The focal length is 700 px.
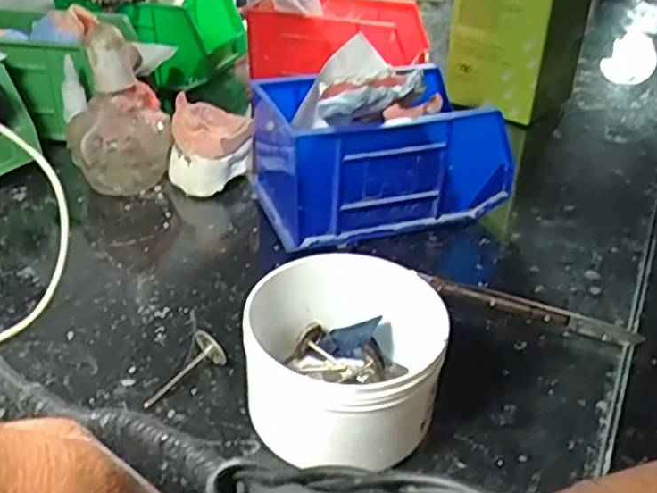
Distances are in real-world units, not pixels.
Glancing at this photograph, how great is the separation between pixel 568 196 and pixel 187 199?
30.2 cm

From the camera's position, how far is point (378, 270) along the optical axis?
352 millimetres

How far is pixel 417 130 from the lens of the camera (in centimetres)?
46.0

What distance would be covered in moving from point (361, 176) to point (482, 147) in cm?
9.1

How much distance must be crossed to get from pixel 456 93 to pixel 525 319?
385 mm

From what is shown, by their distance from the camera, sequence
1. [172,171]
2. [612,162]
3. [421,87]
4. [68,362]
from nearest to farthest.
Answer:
[68,362] → [421,87] → [172,171] → [612,162]

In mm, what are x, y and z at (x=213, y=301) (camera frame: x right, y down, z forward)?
(-70, 34, 429)

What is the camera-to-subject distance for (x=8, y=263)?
458 mm

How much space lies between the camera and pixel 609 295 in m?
0.446

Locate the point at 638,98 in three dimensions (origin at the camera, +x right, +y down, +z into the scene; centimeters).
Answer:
(35.5, -16.9, 79.6)

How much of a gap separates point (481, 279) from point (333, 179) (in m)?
0.118

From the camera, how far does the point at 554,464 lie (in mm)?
327

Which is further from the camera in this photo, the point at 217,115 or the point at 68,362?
the point at 217,115

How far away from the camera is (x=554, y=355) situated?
1.299ft

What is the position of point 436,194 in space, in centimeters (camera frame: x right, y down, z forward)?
(7.6, -3.7, 49.4)

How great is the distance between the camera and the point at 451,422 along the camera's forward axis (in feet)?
1.131

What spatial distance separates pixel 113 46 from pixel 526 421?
367 mm

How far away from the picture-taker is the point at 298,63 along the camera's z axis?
701 millimetres

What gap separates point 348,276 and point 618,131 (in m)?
0.440

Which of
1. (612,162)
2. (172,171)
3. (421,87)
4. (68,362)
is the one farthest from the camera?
(612,162)

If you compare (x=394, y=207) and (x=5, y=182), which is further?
(x=5, y=182)

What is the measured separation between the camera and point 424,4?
1120mm

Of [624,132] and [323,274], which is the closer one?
[323,274]
